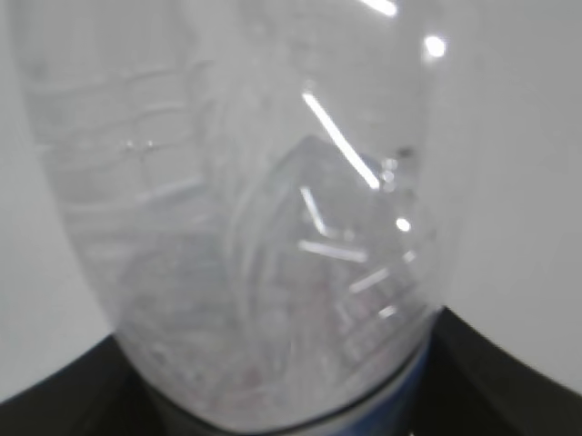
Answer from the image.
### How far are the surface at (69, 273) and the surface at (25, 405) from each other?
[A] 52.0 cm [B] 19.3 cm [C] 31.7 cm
C

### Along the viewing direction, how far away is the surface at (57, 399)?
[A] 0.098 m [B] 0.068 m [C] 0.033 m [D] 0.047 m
B

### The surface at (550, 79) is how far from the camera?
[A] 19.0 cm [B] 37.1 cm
B

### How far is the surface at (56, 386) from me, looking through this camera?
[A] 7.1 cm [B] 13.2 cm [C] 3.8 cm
A

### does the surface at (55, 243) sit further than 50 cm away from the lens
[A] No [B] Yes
A

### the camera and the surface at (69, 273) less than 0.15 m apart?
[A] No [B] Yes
A

